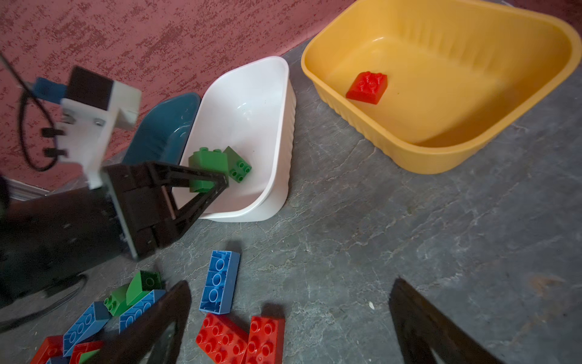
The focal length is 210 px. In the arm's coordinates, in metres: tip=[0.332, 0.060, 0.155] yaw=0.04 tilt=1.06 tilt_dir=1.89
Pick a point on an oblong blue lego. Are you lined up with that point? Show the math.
Oblong blue lego: pixel (221, 277)
Where the gripper would land if it went straight down: (347, 298)
Error right in the image ≈ -0.143 m
Error up in the image ≈ 0.023 m
Image right, in the arm's axes = (cos(yaw), sin(yaw)) = (cos(0.04), sin(0.04)) = (0.999, 0.040)
Image up, in the arm's axes = (-sin(yaw), cos(yaw)) = (-0.040, 0.999)
Move = error right * image right + error up * image up = -0.143 * (0.999, 0.040) + 0.023 * (-0.040, 0.999) = (-0.144, 0.017) m
Goal = tip + move = (0.332, 0.060) + (-0.144, 0.017) = (0.188, 0.077) m
Distance to move = sqrt((-0.144)^2 + 0.017^2) = 0.145 m
Lined up (within 0.02 m)? 0.145 >= 0.02, so no
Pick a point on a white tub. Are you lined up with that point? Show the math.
White tub: pixel (245, 118)
Where the gripper would land if it went straight down: (347, 298)
Error right in the image ≈ -0.143 m
Error up in the image ≈ 0.279 m
Image right, in the arm's axes = (cos(yaw), sin(yaw)) = (cos(0.04), sin(0.04)) = (0.999, 0.040)
Image up, in the arm's axes = (-sin(yaw), cos(yaw)) = (-0.040, 0.999)
Move = error right * image right + error up * image up = -0.143 * (0.999, 0.040) + 0.279 * (-0.040, 0.999) = (-0.154, 0.273) m
Goal = tip + move = (0.332, 0.060) + (-0.154, 0.273) = (0.178, 0.333) m
Distance to move = sqrt((-0.154)^2 + 0.273^2) = 0.313 m
Lined up (within 0.02 m)? 0.313 >= 0.02, so no
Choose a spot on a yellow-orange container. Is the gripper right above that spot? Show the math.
Yellow-orange container: pixel (471, 59)
Where the gripper would land if it went straight down: (347, 298)
Error right in the image ≈ 0.182 m
Error up in the image ≈ 0.226 m
Image right, in the arm's axes = (cos(yaw), sin(yaw)) = (cos(0.04), sin(0.04)) = (0.999, 0.040)
Image up, in the arm's axes = (-sin(yaw), cos(yaw)) = (-0.040, 0.999)
Move = error right * image right + error up * image up = 0.182 * (0.999, 0.040) + 0.226 * (-0.040, 0.999) = (0.173, 0.233) m
Goal = tip + move = (0.332, 0.060) + (0.173, 0.233) = (0.505, 0.293) m
Distance to move = sqrt(0.173^2 + 0.233^2) = 0.290 m
Lined up (within 0.02 m)? 0.290 >= 0.02, so no
